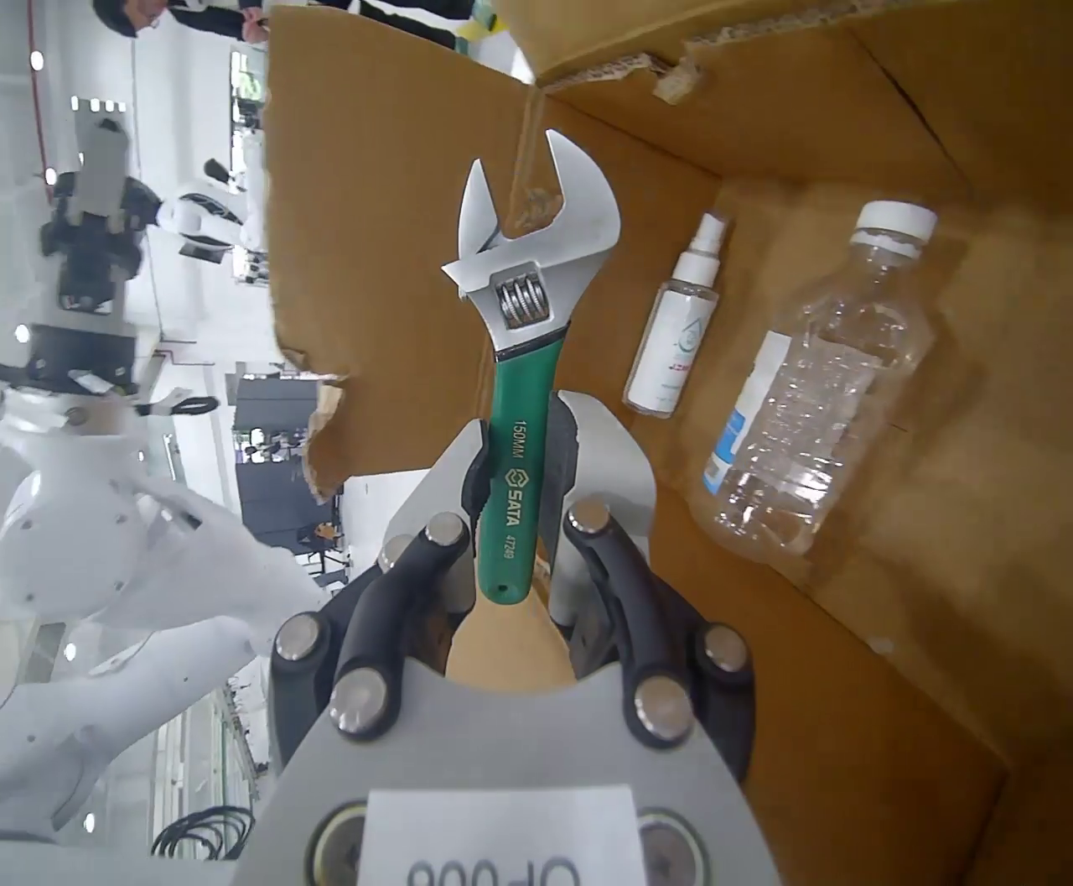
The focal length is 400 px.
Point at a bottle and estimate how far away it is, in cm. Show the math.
Pixel: (816, 395)
Opposite edges: (733, 547), (922, 206)
Size in pixels = √((922 - 733)² + (547 - 206)²) = 390 px
Physical size ≈ 18.1 cm
Distance from the camera = focal length × physical size / size in pixels = 400 × 18.1 / 390 = 18.6 cm
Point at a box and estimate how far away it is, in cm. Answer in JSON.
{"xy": [882, 654], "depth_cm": 19.7}
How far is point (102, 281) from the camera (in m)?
0.21
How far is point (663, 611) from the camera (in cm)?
6.9
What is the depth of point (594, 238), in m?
0.11
